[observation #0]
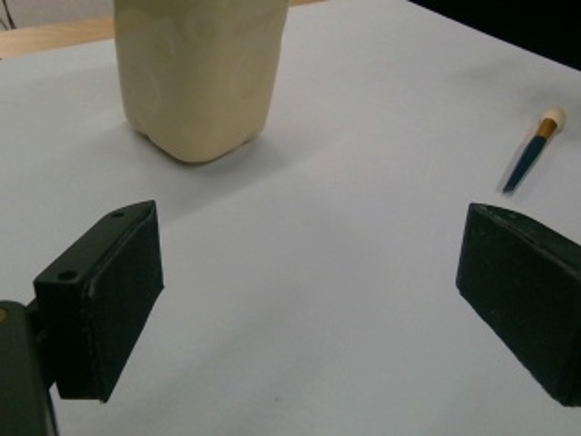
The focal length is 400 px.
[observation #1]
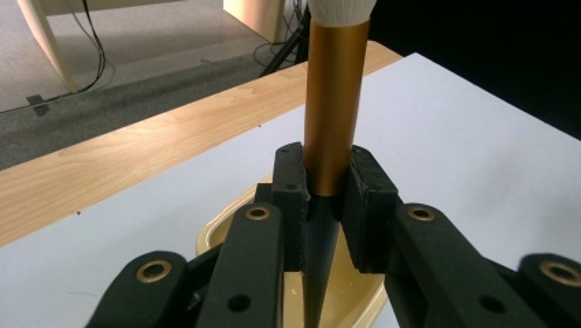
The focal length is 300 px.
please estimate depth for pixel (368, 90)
roughly 45.2 cm
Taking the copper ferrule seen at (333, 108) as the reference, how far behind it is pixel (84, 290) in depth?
roughly 12.9 cm
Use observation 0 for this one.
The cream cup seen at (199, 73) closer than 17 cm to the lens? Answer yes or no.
no
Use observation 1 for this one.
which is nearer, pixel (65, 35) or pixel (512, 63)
pixel (512, 63)
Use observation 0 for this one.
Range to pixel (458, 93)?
roughly 43.1 cm
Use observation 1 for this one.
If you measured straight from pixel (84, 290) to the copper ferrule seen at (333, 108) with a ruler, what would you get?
roughly 23.1 cm
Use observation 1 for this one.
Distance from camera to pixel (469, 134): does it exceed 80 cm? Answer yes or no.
no
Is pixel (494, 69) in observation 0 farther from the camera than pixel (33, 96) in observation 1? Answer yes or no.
no
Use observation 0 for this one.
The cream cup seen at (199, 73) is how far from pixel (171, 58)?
roughly 1.6 cm
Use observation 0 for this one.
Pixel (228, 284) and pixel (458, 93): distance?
roughly 35.3 cm
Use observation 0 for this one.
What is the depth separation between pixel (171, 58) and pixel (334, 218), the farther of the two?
roughly 4.8 cm
